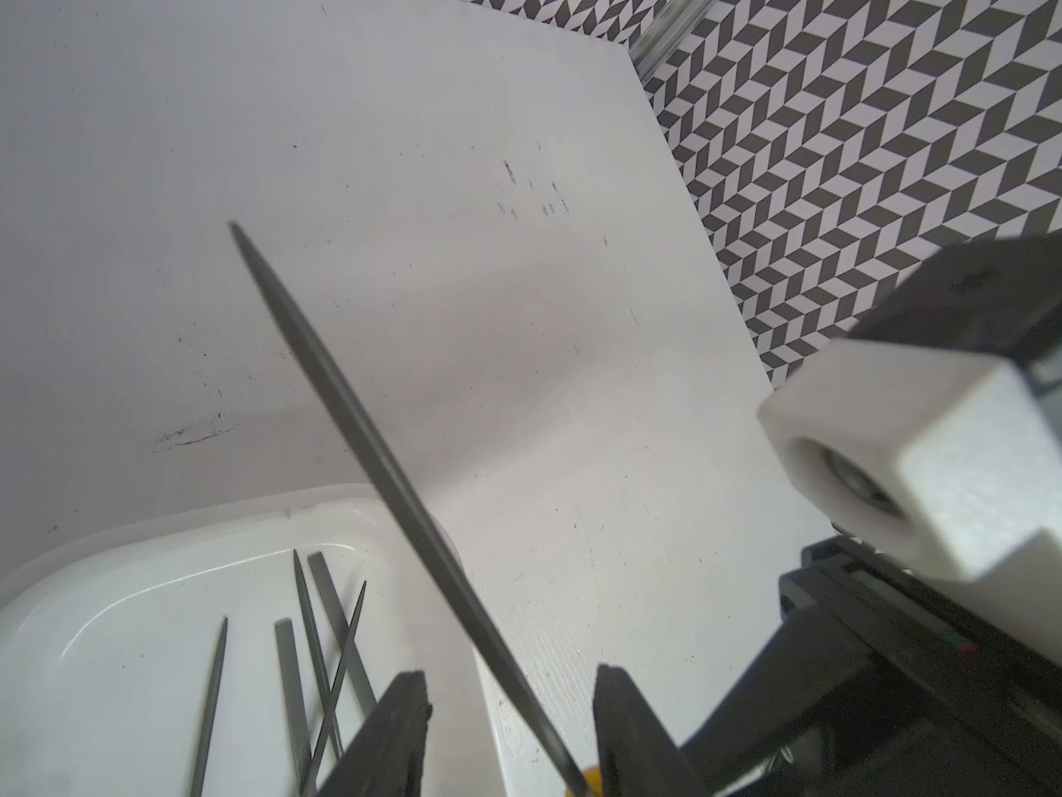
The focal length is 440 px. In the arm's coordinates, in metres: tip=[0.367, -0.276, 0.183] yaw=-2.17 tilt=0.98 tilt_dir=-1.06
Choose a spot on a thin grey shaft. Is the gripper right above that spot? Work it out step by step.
Thin grey shaft: pixel (316, 562)
Going straight down, the gripper lands at: (293, 628)
Error right in the picture ~ 0.009 m
Error up in the picture ~ 0.030 m
Picture right, in the arm's axes = (cos(yaw), sin(yaw)) = (cos(-2.17), sin(-2.17)) = (-0.564, -0.826)
Picture up, in the arm's axes = (-sin(yaw), cos(yaw)) = (0.826, -0.564)
Move = error right * picture right + error up * picture up = 0.009 * (-0.564, -0.826) + 0.030 * (0.826, -0.564) = (0.020, -0.024) m
Goal = tip + move = (0.367, -0.276) + (0.020, -0.024) = (0.387, -0.300) m
Length of the move = sqrt(0.020**2 + (-0.024)**2) = 0.031 m
Lined up (within 0.02 m)? 0.031 >= 0.02, so no
